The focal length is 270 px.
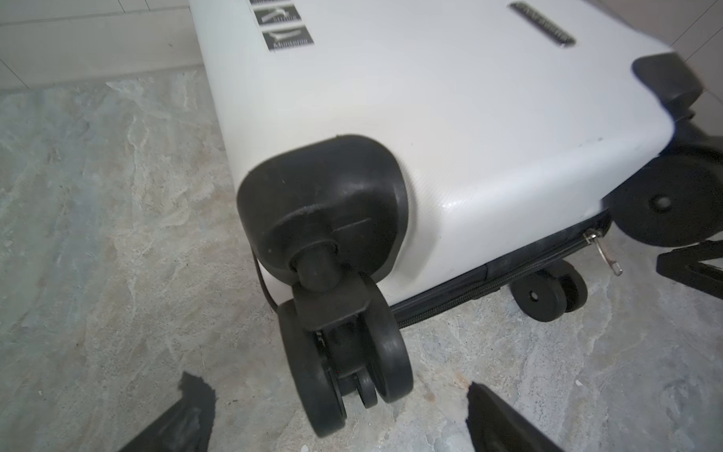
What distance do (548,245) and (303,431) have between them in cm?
26.9

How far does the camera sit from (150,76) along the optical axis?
449mm

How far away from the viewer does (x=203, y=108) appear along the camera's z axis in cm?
42.9

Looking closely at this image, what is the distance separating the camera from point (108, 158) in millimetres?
364

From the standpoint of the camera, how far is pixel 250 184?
0.363ft

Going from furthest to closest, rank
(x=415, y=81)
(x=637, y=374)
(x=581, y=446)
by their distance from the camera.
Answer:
(x=637, y=374) > (x=581, y=446) > (x=415, y=81)

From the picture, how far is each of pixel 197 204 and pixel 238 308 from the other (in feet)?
0.499

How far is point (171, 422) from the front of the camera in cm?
6.4

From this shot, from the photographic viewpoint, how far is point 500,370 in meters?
0.303

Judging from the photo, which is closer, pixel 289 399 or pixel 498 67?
pixel 498 67

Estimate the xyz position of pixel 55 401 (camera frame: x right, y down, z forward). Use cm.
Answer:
(-30.0, 16.0, 22.9)

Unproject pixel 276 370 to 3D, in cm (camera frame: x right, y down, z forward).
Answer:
(-9.0, 14.4, 27.0)

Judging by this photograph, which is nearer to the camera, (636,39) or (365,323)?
(365,323)

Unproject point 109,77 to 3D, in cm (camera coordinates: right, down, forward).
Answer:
(-43.1, -23.7, 44.0)

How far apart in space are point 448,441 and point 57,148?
61.8 centimetres

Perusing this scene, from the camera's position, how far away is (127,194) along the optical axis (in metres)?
0.341

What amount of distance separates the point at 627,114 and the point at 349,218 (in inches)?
6.19

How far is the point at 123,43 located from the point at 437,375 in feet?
2.290

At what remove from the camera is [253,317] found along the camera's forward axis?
0.291 m

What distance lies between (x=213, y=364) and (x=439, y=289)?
0.241 meters

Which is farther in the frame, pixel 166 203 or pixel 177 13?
pixel 177 13

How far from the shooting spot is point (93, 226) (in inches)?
12.39

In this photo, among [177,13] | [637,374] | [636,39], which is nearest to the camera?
[636,39]
